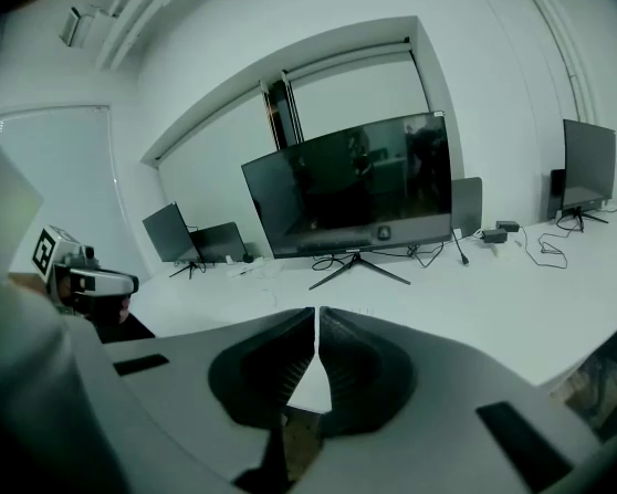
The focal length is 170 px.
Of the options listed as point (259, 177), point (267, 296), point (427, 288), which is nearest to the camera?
point (427, 288)

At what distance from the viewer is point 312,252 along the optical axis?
568 millimetres

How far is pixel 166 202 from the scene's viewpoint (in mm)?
1256

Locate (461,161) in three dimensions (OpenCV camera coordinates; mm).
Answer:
(600, -323, 455)

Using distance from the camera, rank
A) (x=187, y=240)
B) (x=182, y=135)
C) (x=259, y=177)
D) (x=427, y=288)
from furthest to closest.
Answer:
(x=182, y=135) → (x=187, y=240) → (x=259, y=177) → (x=427, y=288)

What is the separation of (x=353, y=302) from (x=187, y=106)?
132.0cm

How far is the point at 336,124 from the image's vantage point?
0.692 m

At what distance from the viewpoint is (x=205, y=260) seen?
105.1cm

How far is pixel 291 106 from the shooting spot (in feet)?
2.333

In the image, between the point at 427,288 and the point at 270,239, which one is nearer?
the point at 427,288

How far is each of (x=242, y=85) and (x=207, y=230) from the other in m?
0.853

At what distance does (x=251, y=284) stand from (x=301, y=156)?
0.544 meters

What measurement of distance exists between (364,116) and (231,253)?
1.020m

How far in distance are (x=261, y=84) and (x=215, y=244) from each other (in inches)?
37.68

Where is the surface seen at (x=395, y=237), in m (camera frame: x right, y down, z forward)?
(0.254, -0.026, 0.453)

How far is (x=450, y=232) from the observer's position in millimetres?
389

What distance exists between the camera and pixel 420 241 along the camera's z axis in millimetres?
435

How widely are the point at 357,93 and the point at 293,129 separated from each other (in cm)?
38.8

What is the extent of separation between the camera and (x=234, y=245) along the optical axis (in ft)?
2.954

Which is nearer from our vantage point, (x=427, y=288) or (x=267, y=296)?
(x=427, y=288)

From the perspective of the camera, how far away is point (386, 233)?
1.501 ft

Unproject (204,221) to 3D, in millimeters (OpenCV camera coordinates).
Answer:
(-801, -181, 1165)

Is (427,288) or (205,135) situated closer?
(427,288)
